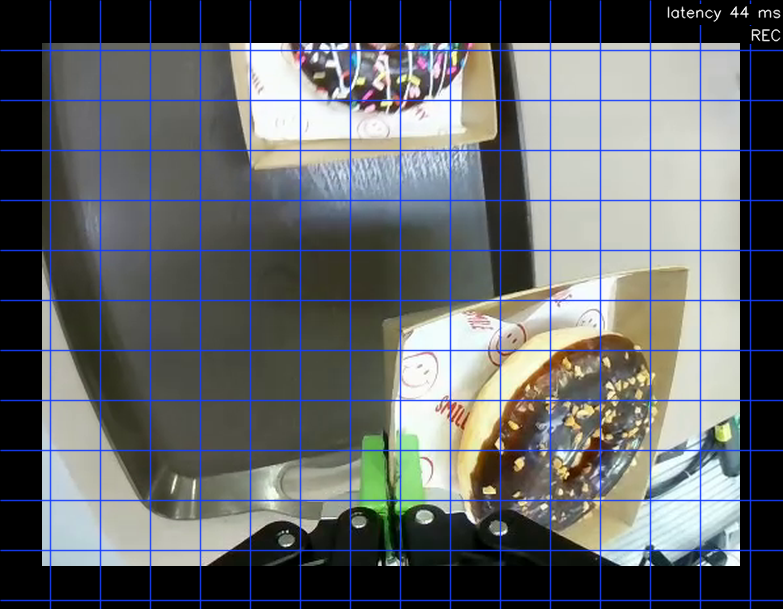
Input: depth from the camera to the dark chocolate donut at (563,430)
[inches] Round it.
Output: 6 in.
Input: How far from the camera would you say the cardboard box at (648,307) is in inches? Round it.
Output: Estimated at 7 in.
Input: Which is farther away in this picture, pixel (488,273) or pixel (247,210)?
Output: Farther: pixel (488,273)
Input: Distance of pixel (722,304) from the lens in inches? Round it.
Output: I'd estimate 15 in.
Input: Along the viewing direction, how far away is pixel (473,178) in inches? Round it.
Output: 11 in or so.
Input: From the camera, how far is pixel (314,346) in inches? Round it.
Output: Looks like 12 in.
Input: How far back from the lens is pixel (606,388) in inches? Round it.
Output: The depth is 6 in.
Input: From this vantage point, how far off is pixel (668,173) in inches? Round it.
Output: About 13 in.
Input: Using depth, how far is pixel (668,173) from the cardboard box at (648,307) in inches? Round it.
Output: About 8 in.
